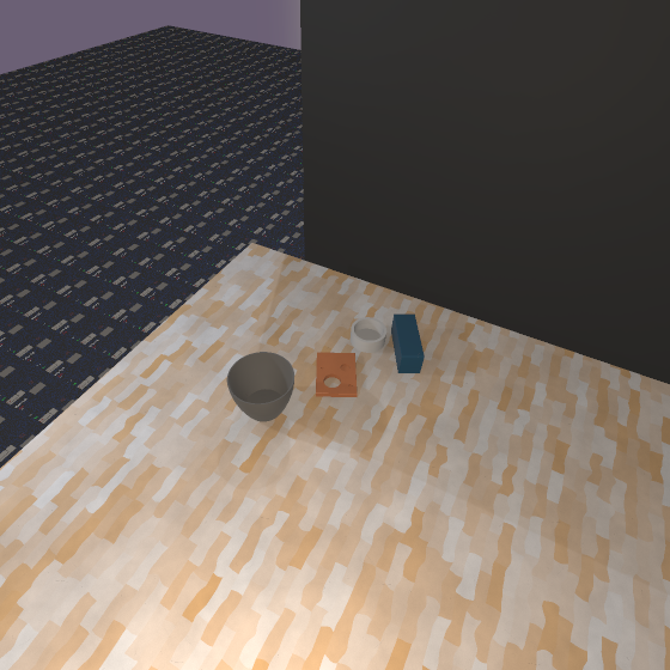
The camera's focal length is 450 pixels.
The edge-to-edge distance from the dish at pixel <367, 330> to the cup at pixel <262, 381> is 0.149 m.
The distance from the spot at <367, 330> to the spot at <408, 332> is 0.088 m.
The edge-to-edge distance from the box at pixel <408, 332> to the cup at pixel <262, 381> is 0.182 m.
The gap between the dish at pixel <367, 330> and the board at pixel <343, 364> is 0.015 m.
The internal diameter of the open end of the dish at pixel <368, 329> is 0.054 m.
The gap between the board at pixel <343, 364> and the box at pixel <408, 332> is 0.071 m.
